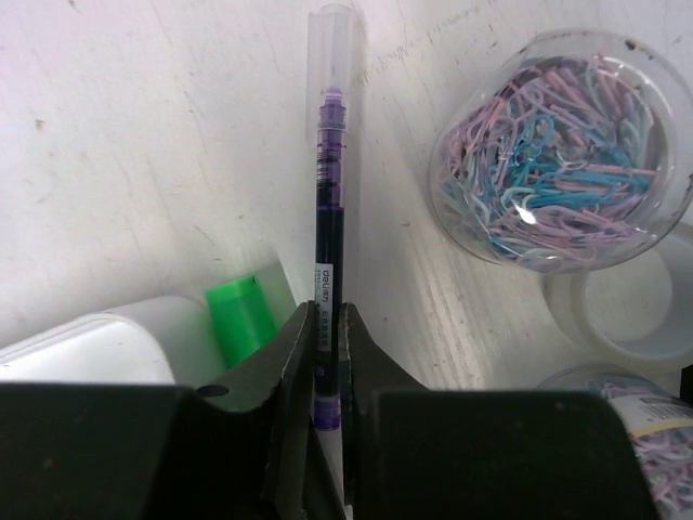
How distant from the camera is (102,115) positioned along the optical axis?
0.160 metres

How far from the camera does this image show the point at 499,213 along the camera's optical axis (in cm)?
11.1

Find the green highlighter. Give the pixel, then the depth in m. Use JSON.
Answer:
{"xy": [240, 320], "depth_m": 0.142}

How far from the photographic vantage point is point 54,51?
15.9 centimetres

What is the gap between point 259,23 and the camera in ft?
0.504

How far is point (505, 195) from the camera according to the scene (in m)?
0.110

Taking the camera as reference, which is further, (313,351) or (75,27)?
(75,27)

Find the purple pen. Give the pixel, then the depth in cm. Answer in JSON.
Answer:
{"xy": [328, 206], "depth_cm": 14.0}

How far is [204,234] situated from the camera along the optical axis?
16.0 cm

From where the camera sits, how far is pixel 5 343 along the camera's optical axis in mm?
169

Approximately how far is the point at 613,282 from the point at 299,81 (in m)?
0.135

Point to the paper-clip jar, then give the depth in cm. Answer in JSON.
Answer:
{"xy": [563, 152], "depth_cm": 10.4}

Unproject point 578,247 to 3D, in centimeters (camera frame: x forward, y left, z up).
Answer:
(10.6, -5.8, 0.5)

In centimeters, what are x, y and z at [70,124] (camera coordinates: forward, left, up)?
(16.1, 10.6, 5.5)

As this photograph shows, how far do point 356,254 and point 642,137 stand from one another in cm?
9.2

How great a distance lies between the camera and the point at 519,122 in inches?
4.20

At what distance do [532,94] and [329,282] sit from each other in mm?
79

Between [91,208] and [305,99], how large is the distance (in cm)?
9.3

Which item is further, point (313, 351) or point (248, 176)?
point (248, 176)
